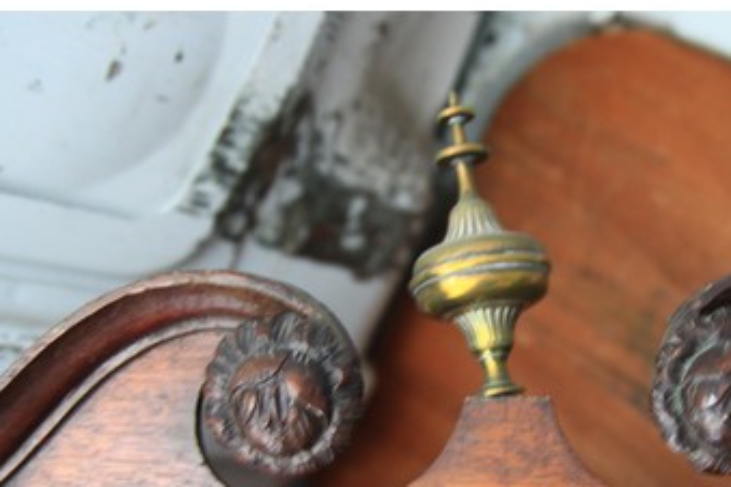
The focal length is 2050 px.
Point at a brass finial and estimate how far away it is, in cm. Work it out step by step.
Pixel: (479, 263)
Endpoints: (451, 93), (499, 395)
Size in pixels = √((499 - 451)² + (395 - 93)²) = 306 px
Physical size ≈ 9.9 cm
Distance = focal length × physical size / size in pixels = 2050 × 9.9 / 306 = 66.3 cm
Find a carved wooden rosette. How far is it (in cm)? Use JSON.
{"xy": [279, 401], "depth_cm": 63.1}
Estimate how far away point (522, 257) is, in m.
0.662
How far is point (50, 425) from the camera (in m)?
0.659
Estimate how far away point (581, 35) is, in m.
0.913
